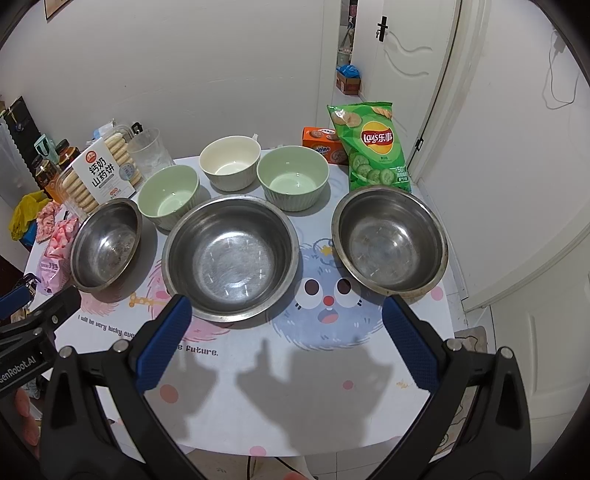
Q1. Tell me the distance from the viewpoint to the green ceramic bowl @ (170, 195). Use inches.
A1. 15.2 inches

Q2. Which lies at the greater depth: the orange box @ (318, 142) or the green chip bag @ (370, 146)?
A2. the orange box

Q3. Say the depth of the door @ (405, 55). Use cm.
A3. 94.7 centimetres

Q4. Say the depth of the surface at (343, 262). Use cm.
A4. 26.6 centimetres

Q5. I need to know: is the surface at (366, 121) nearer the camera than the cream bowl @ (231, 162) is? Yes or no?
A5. yes

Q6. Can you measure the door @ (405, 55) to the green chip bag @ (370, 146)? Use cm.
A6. 130.4 centimetres

